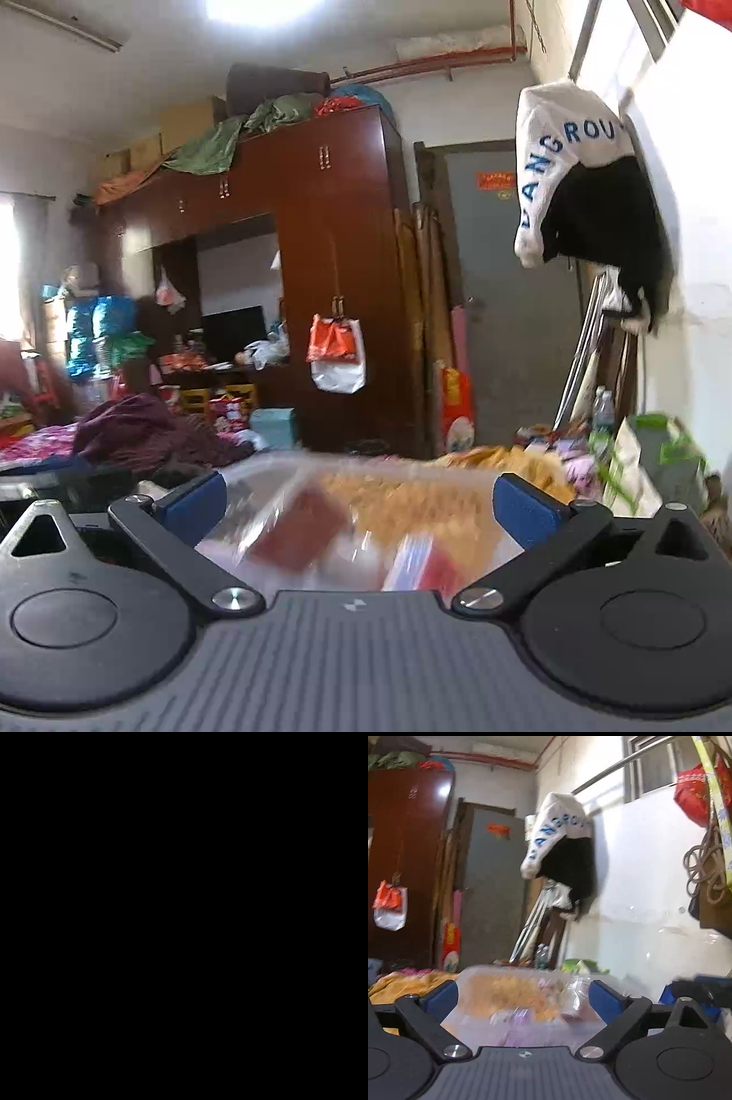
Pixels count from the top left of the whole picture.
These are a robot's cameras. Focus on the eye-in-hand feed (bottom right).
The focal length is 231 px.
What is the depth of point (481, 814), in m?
2.460
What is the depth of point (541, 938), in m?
1.903
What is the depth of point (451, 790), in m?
2.260
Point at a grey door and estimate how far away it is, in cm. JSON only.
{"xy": [489, 884], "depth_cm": 262.5}
